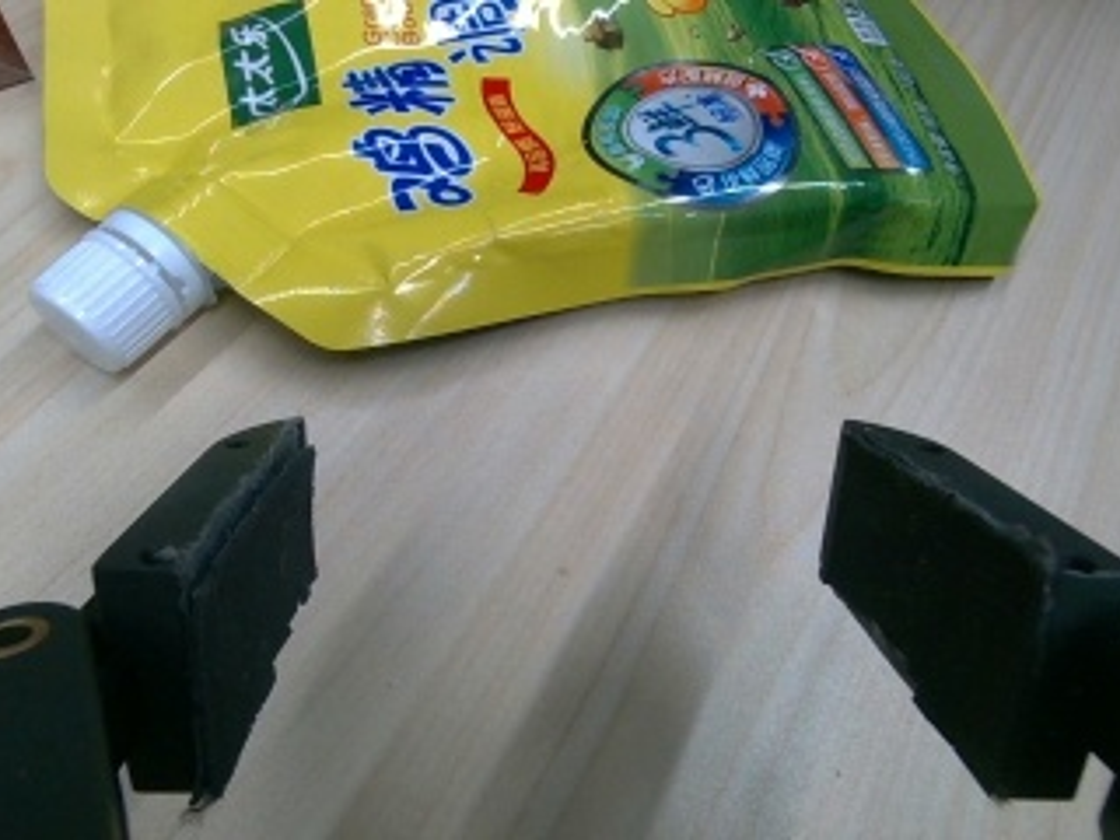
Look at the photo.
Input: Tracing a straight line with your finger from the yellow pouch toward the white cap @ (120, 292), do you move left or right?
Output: Left.
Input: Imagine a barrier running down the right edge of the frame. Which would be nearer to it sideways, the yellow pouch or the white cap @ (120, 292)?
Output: The yellow pouch.
